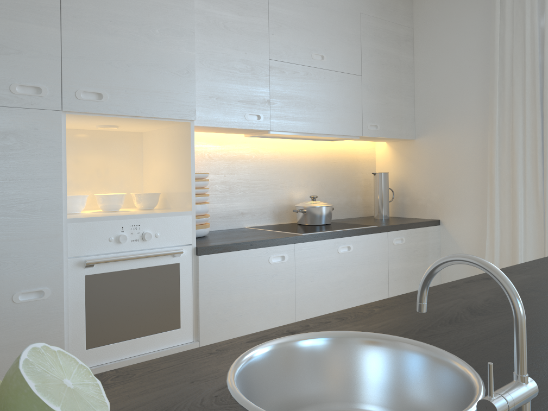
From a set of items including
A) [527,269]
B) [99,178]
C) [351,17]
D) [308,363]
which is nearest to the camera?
[308,363]

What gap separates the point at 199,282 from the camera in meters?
2.30

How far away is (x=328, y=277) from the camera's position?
2.83 m

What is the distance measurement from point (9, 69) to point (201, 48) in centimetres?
99

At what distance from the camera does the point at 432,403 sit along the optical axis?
876 millimetres

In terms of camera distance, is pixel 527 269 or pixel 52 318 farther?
pixel 52 318

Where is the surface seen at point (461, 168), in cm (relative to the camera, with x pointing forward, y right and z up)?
(336, 132, 26)

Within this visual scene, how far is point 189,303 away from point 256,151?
126 centimetres

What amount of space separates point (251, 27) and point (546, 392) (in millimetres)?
2391

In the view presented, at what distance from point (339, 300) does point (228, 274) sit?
32.0 inches

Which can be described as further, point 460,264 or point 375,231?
point 460,264

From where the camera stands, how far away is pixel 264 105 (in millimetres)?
2748

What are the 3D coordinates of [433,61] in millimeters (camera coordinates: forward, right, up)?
(3484, 1173, 1060)

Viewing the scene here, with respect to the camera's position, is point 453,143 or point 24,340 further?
point 453,143

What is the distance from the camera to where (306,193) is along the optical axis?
3.49m

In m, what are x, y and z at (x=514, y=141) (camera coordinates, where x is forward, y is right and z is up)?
(2.98, 1.50, 0.40)

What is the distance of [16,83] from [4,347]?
0.98 metres

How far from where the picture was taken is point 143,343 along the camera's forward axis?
2155 millimetres

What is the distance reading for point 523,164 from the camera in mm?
2964

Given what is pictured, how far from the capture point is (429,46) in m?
3.50

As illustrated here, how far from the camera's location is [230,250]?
2400mm

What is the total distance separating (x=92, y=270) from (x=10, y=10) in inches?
41.4

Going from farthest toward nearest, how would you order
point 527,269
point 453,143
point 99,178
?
point 453,143 > point 99,178 > point 527,269
